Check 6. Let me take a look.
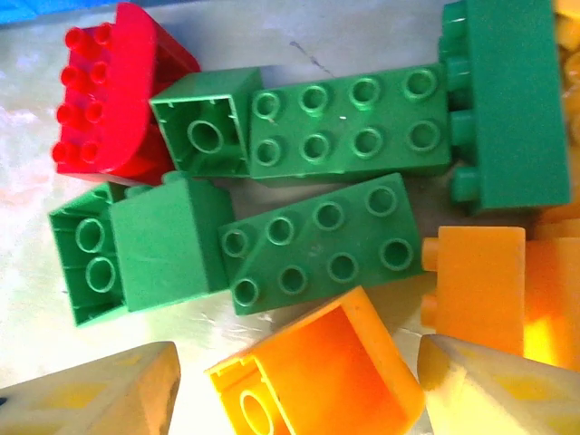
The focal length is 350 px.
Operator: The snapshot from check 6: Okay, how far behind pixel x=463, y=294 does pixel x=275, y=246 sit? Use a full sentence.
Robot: Pixel x=275, y=246 is more remote from the camera than pixel x=463, y=294 by 0.024 m.
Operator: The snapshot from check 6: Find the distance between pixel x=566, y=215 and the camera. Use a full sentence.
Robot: Measured from the camera, pixel x=566, y=215 is 0.095 m away.
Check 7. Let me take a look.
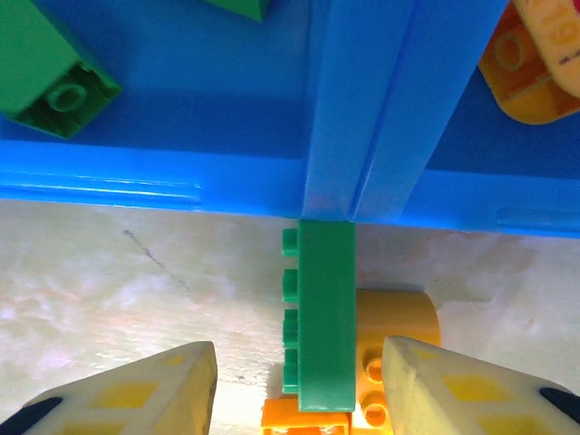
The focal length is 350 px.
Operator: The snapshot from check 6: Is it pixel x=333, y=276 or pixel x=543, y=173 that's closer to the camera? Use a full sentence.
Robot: Of pixel x=543, y=173 and pixel x=333, y=276, the one nearer the lens is pixel x=543, y=173.
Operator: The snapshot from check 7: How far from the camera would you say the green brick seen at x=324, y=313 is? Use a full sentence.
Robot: The distance from the camera to the green brick seen at x=324, y=313 is 0.116 m.
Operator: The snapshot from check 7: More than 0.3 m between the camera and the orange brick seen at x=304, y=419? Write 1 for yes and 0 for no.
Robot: 0
